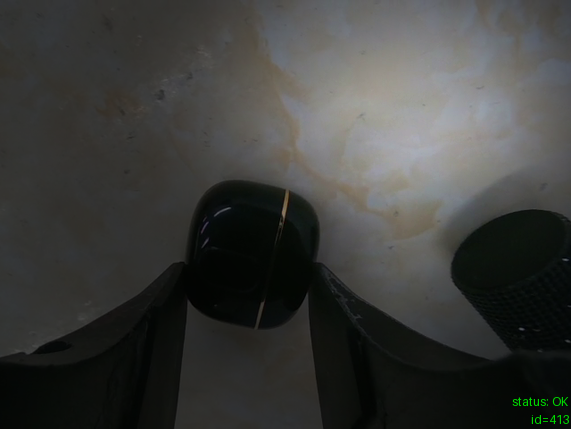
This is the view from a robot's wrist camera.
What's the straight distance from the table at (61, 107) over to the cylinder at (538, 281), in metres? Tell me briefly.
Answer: 0.163 m
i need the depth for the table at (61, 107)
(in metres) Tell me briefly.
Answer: 0.130 m or so.
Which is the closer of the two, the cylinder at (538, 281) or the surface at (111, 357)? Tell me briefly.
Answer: The surface at (111, 357) is in front.
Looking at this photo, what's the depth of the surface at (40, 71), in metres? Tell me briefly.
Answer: About 0.125 m from the camera.
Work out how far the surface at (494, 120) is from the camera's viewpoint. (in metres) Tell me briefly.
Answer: Roughly 0.135 m.
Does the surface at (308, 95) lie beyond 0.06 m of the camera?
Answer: yep
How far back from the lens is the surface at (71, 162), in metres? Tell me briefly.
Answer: I'd estimate 0.136 m.
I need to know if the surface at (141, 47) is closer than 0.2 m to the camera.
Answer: yep
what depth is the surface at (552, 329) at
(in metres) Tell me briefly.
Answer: About 0.124 m from the camera.
